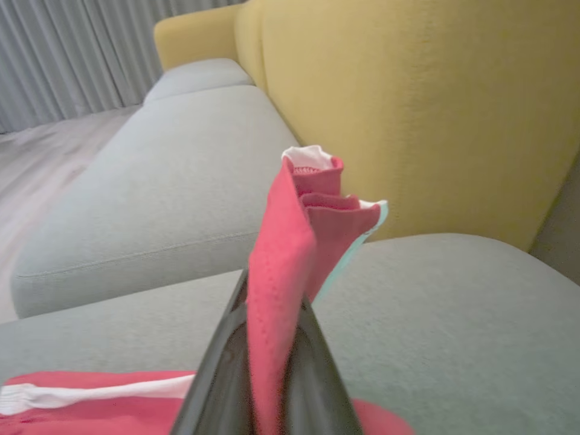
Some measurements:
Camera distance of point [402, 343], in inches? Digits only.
8.9

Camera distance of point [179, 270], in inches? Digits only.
16.6

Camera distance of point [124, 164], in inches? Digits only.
24.9

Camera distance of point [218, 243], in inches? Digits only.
16.9

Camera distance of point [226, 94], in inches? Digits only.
45.0

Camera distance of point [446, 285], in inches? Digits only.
10.9

